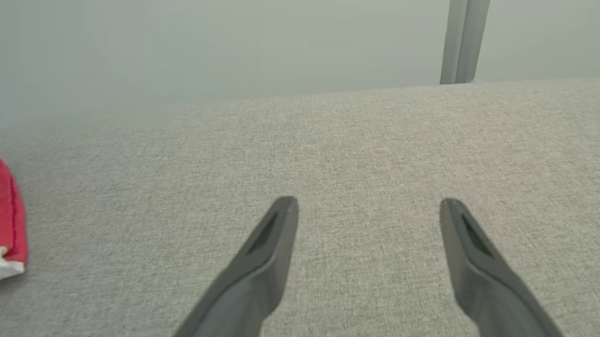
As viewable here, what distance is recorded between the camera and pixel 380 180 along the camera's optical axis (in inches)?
8.53

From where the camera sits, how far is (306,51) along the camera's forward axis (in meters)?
0.621

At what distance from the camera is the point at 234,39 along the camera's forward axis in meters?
0.612

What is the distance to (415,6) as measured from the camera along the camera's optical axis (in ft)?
1.890

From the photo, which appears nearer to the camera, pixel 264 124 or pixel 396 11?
pixel 264 124

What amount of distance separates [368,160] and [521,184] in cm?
9.7

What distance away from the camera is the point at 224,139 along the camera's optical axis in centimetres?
28.3

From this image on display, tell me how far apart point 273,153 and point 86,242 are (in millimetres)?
121

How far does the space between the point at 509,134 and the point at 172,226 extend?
23.4cm

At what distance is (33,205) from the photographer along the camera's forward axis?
241 millimetres

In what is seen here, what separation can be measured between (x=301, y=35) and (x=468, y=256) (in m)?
0.582

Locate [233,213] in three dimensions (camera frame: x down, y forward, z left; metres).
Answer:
(0.026, 0.208, 0.037)

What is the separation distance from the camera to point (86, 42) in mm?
616

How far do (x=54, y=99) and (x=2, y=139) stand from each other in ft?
1.222

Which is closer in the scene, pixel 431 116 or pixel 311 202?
pixel 311 202

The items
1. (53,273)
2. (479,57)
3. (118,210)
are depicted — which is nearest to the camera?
(53,273)

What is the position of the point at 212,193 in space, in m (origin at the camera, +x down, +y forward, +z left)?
(0.016, 0.225, 0.052)

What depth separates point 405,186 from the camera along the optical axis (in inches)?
8.23

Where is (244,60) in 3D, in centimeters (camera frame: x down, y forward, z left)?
(-18.2, 63.1, 9.1)

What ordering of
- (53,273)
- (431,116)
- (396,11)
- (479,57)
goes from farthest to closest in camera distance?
(479,57), (396,11), (431,116), (53,273)

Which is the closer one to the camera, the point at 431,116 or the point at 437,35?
the point at 431,116

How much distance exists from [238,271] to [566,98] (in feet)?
1.138

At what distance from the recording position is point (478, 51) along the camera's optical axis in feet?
2.055
